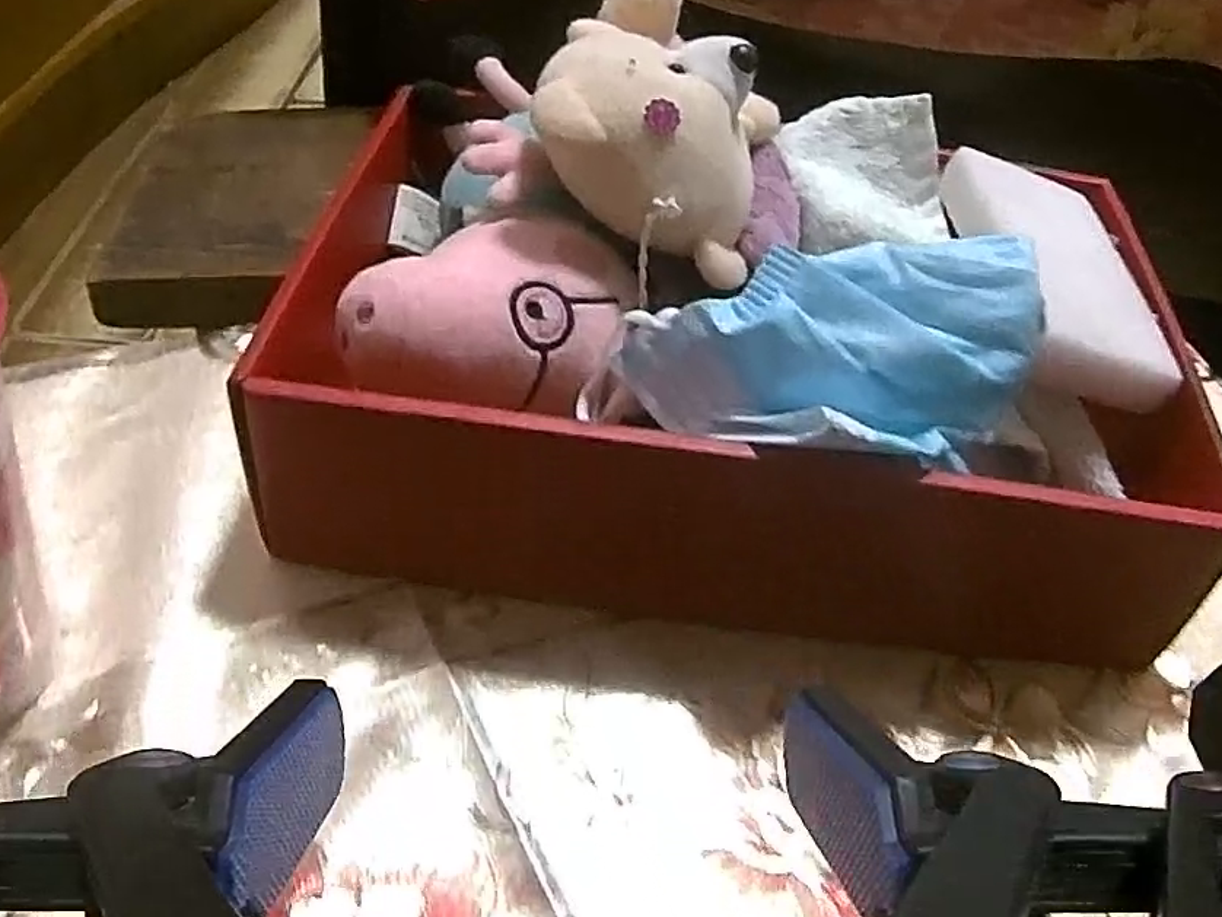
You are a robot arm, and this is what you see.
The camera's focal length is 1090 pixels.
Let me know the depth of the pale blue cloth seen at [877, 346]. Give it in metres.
0.267 meters.

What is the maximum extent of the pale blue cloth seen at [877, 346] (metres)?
0.113 meters.

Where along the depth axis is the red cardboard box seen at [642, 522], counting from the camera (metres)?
0.291 meters.

